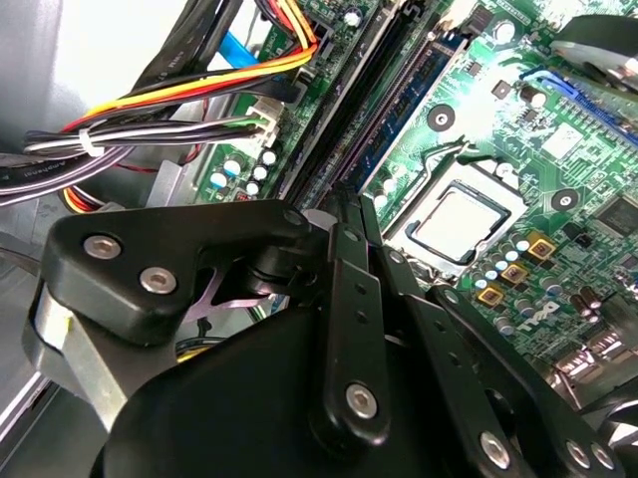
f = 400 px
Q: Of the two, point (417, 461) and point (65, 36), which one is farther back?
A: point (65, 36)
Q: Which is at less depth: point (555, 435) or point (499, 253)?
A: point (555, 435)
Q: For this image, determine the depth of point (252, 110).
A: 6.0 in
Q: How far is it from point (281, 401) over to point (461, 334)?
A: 2.6 in
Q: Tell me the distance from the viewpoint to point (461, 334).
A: 4.5 in
